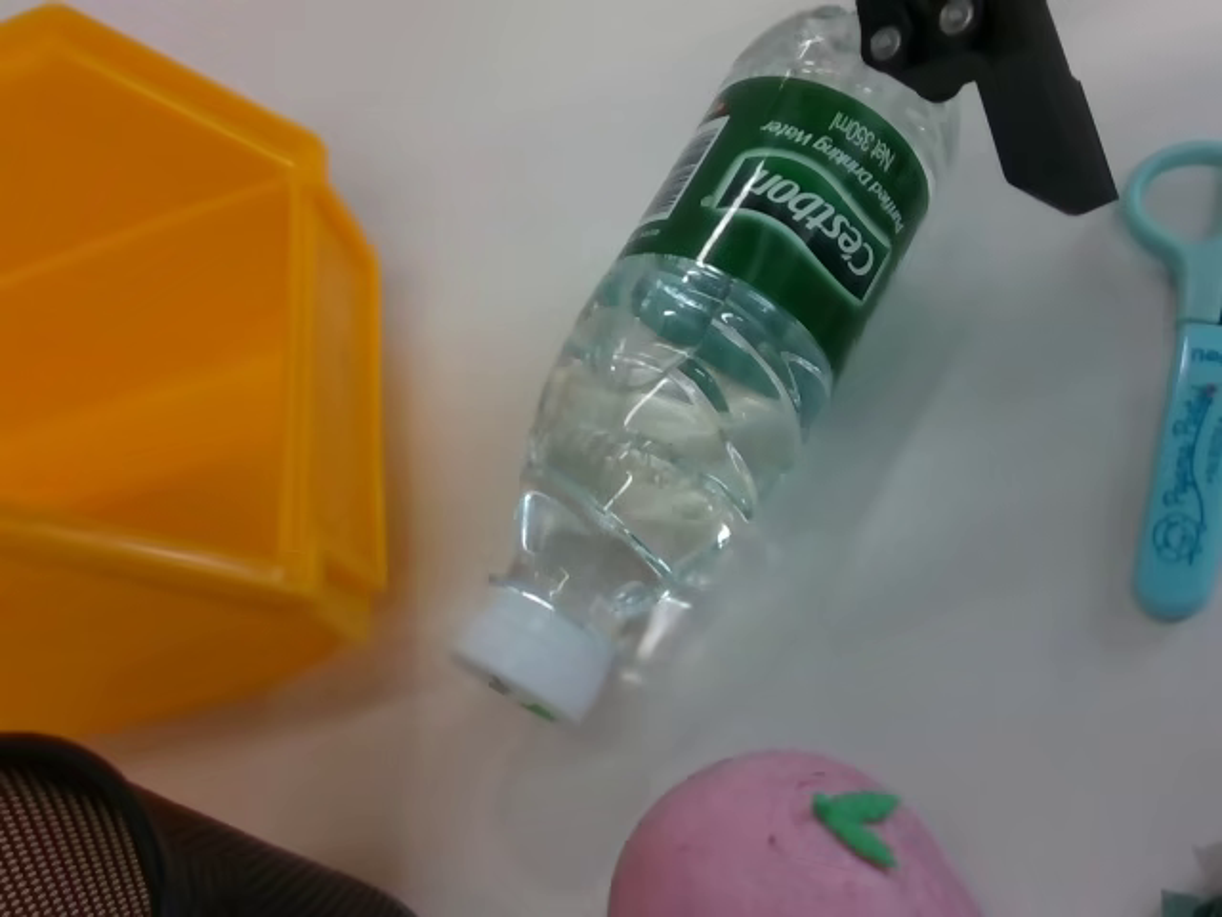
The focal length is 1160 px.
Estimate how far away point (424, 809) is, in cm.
27.6
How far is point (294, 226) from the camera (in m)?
0.297
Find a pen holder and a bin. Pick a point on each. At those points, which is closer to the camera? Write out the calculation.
Pen holder: pixel (115, 841), depth ≈ 18.0 cm
Bin: pixel (174, 440), depth ≈ 35.7 cm
Comparison: 18.0 < 35.7
Closer to the camera: pen holder
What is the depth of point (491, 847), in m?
0.266
